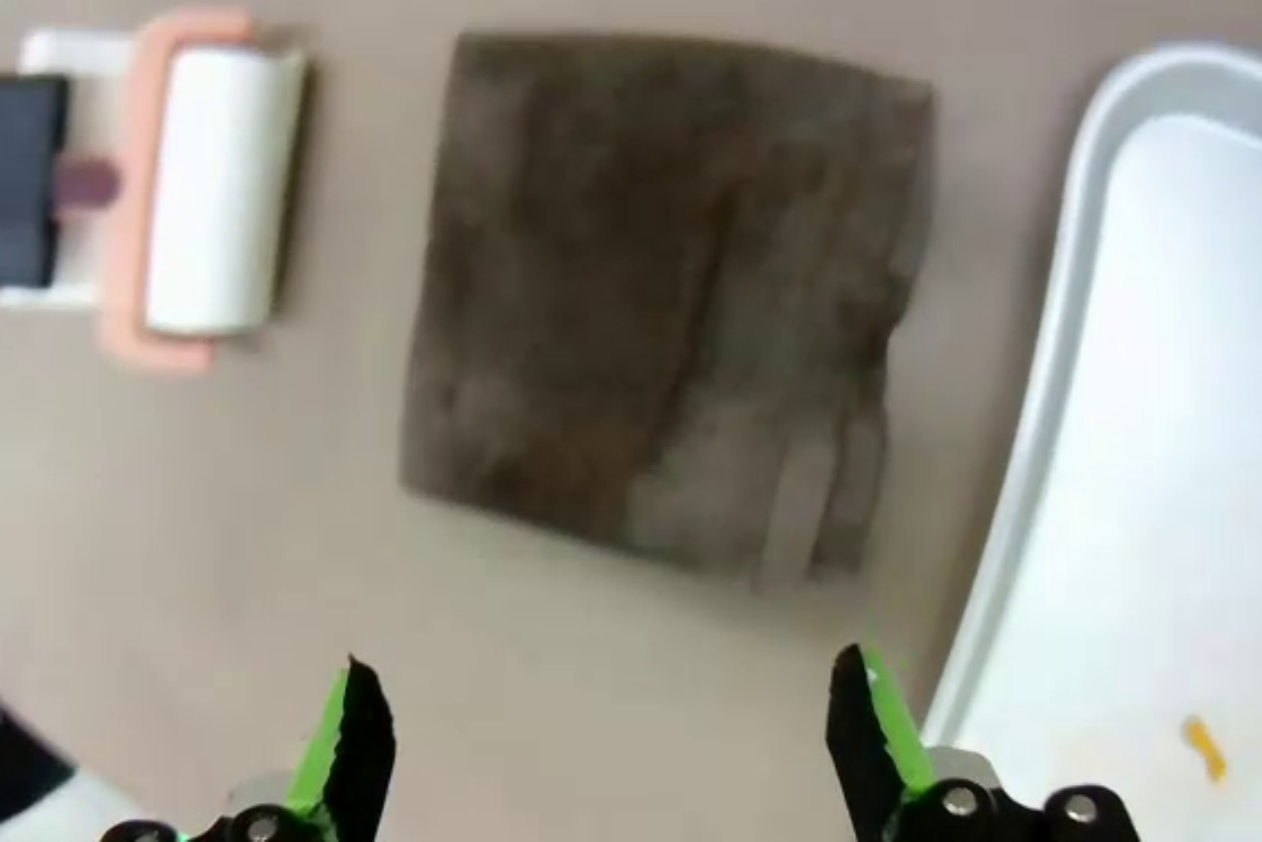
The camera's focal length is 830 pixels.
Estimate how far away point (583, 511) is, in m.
0.276
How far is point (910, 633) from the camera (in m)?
0.250
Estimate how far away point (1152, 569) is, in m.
0.214
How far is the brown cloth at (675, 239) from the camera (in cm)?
26.9
